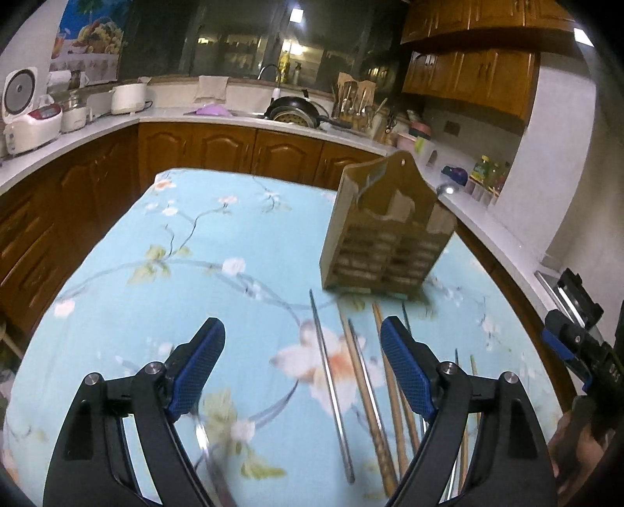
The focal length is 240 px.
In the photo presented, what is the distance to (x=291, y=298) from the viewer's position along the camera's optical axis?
28.1 centimetres

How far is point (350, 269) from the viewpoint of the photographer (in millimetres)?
288

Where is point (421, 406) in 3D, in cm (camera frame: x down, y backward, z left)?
(5.1, -6.2, -4.1)

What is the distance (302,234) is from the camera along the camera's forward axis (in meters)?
0.396

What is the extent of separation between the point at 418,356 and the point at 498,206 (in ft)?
3.496

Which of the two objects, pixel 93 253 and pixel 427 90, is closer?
pixel 93 253

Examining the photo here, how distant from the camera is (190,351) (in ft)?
0.271

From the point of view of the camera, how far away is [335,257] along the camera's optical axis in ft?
0.910

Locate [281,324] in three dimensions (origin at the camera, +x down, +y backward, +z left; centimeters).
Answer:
(7.3, -24.8, 2.0)

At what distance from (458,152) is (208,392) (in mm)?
1759

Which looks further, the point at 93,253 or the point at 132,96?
the point at 132,96

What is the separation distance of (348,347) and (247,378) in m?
0.110

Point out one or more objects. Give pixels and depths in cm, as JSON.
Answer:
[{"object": "wok", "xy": [295, 109], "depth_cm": 113.3}, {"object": "wooden utensil holder", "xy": [384, 234], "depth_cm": 25.7}, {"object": "floral blue tablecloth", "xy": [176, 273], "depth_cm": 26.6}]

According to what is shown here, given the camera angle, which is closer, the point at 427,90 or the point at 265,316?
the point at 265,316

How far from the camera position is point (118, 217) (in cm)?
104.3

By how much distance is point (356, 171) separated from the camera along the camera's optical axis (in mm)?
274

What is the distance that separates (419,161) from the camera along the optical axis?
4.072 ft

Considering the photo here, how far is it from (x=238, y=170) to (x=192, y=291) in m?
1.124
